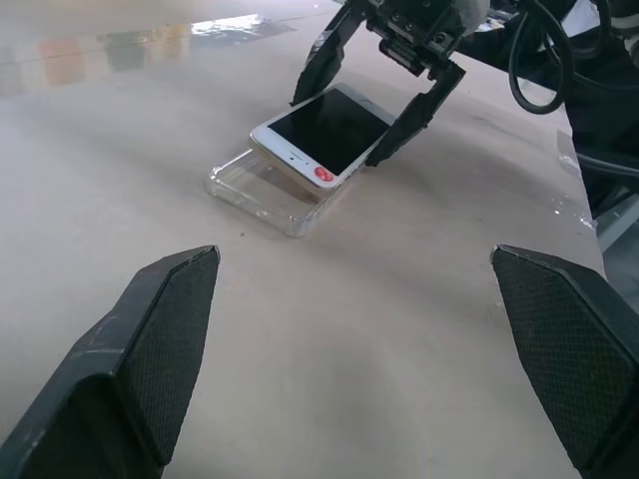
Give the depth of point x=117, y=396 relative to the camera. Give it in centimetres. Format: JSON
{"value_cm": 6}
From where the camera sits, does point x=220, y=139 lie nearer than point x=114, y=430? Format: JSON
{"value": false}
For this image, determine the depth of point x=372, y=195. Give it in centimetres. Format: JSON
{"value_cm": 23}
